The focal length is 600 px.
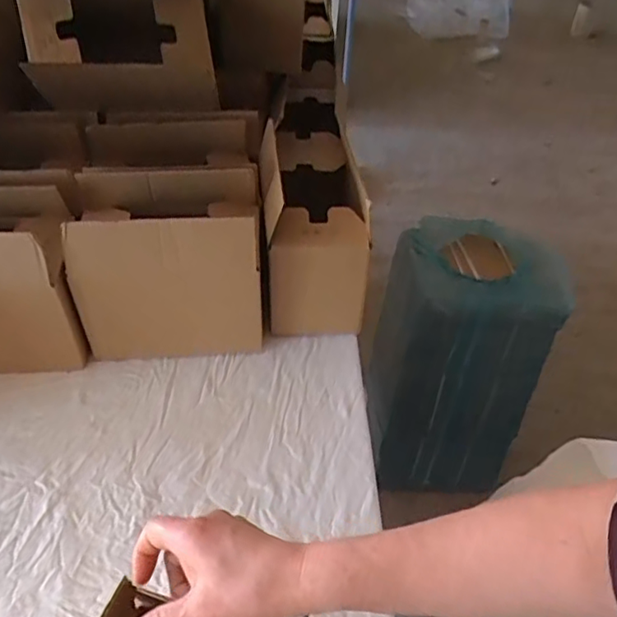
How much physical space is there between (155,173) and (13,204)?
0.598 ft

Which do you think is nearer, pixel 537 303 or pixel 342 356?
pixel 342 356

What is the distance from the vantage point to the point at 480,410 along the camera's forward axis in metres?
1.331

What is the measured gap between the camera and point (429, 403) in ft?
4.374

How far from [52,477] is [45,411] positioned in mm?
106

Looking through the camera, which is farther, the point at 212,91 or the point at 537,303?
the point at 537,303

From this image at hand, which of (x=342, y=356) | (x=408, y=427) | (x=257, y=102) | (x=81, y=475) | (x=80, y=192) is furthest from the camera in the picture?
(x=408, y=427)

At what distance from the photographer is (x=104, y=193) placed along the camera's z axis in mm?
787

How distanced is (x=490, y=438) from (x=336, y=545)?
42.57 inches

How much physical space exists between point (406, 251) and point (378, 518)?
2.500ft

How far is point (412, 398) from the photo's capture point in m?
1.329

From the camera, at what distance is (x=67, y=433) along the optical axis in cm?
74.8

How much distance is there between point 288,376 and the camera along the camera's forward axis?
0.827 meters

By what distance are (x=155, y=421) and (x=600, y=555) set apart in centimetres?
55.8

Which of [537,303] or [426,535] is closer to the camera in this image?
[426,535]

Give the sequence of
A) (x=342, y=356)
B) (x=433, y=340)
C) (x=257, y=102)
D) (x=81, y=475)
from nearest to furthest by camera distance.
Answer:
1. (x=81, y=475)
2. (x=342, y=356)
3. (x=257, y=102)
4. (x=433, y=340)

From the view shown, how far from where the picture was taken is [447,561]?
36.0cm

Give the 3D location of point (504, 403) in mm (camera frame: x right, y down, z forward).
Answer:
(429, 208, 1311)

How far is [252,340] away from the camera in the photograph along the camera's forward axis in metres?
0.858

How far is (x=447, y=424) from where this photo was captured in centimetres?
136.1

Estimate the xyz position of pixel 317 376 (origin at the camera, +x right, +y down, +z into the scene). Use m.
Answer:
(0.012, 0.093, 0.824)

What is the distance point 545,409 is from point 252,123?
116.5 cm

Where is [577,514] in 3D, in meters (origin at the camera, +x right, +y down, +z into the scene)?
(0.157, 0.120, 0.350)
